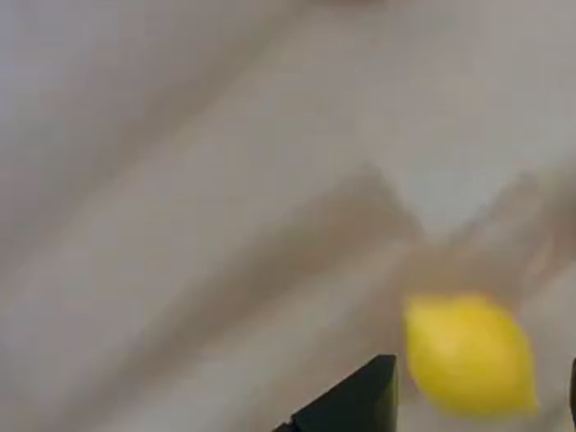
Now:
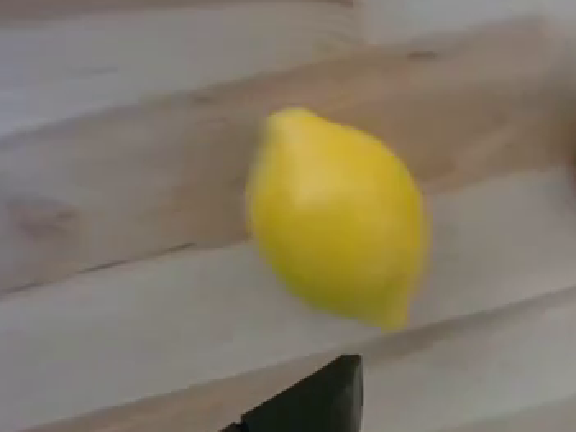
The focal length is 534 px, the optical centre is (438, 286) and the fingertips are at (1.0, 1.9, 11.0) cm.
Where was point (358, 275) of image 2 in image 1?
[498, 388]
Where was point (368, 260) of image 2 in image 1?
[499, 378]
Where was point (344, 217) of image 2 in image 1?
[474, 355]
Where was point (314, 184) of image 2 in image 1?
[447, 345]
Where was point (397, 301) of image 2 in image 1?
[527, 393]
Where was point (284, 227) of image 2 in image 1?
[440, 378]
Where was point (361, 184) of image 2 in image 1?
[477, 332]
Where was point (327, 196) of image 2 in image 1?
[458, 347]
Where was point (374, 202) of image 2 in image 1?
[490, 339]
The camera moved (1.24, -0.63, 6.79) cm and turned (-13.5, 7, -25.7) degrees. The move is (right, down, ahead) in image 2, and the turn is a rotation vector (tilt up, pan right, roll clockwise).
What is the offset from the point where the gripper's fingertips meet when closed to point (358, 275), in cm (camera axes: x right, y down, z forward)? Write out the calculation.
Match in image 1: (498, 388)
Lens distortion: small
Corrected for the turn = (498, 388) rotated by (13.5, -7, 25.7) degrees = (412, 266)
Shift in x = 412 - 358 = 54 px
Pixels from centre = 412 - 438 = -26 px
Depth = (focal length · move right - pixels from centre · move ahead) / shift = (534 · 1.24 - (-26) · 6.79) / 54 = (662.16 - (-176.54)) / 54 = 838.7 / 54 = 15.5 cm
Right of the camera = (x - centre x) · depth / focal length = (358 - 438) · 15.5 / 534 = -2.3 cm
Down from the camera = (y - centre y) · depth / focal length = (275 - 286) · 15.5 / 534 = -0.3 cm
Offset = (right, down, depth) - fingertips = (-2.3, -0.3, 15.5) - (1.0, 1.9, 11.0) = (-3.3, -2.2, 4.5) cm
Is that point where the fingertips would close? no
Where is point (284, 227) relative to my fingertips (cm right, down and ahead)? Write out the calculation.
Match in image 1: (440, 378)
Lens distortion: small
Corrected for the turn = (440, 378) rotated by (13.5, -7, 25.7) degrees = (364, 233)
Shift in x = 364 - 284 = 80 px
Pixels from centre = 364 - 438 = -74 px
Depth = (focal length · move right - pixels from centre · move ahead) / shift = (534 · 1.24 - (-74) · 6.79) / 80 = (662.16 - (-502.46)) / 80 = 1164.62 / 80 = 14.6 cm
Right of the camera = (x - centre x) · depth / focal length = (284 - 438) · 14.6 / 534 = -4.2 cm
Down from the camera = (y - centre y) · depth / focal length = (227 - 286) · 14.6 / 534 = -1.6 cm
Offset = (right, down, depth) - fingertips = (-4.2, -1.6, 14.6) - (1.0, 1.9, 11.0) = (-5.2, -3.5, 3.6) cm
Is that point where the fingertips would close? no
